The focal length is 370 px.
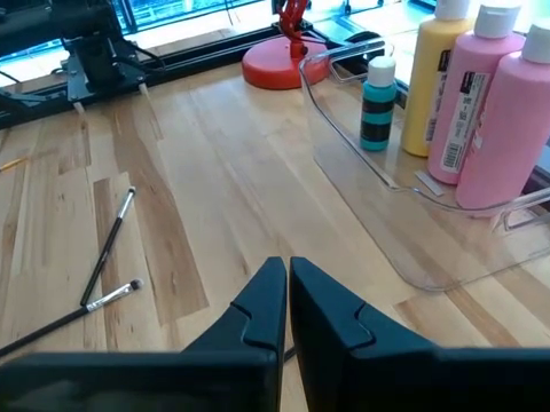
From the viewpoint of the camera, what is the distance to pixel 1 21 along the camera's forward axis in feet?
2.523

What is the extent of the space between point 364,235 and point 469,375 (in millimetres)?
324

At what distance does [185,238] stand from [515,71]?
304mm

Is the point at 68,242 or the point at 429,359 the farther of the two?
the point at 68,242

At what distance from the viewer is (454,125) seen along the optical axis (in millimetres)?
340

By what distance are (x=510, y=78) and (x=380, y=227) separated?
0.512 feet

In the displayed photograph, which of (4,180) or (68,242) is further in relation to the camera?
(4,180)

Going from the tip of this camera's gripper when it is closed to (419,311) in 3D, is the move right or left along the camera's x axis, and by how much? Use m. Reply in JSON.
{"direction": "right", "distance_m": 0.107}

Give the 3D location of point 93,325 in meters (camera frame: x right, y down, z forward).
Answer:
(-0.154, 0.102, 0.305)

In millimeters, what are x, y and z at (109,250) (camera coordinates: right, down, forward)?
(-167, 45, 365)

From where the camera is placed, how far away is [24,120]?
578 mm

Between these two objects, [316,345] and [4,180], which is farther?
[4,180]

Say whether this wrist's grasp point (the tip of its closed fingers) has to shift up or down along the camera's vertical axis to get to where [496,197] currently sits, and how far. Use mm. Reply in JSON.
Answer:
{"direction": "up", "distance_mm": 26}

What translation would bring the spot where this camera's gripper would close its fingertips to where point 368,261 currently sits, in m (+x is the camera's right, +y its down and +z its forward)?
(0.077, 0.030, 0.221)

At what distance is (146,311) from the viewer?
31.1 centimetres

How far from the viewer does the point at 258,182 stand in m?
0.419

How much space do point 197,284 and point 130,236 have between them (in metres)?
0.103

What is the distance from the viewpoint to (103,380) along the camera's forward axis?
0.110ft

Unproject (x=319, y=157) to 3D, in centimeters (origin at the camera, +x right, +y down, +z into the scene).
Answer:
(5.1, -5.7, 44.1)

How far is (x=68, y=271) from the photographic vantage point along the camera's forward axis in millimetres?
350

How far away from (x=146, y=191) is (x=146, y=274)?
4.79 inches

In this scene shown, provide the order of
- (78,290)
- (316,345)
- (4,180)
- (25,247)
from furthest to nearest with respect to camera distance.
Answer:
(4,180) → (25,247) → (78,290) → (316,345)

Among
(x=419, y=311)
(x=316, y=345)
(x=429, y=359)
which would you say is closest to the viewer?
(x=429, y=359)

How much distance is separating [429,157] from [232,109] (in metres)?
0.282

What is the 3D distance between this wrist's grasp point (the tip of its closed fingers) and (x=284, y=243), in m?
0.245

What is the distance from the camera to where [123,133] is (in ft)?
1.720

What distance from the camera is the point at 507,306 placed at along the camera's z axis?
0.291 metres
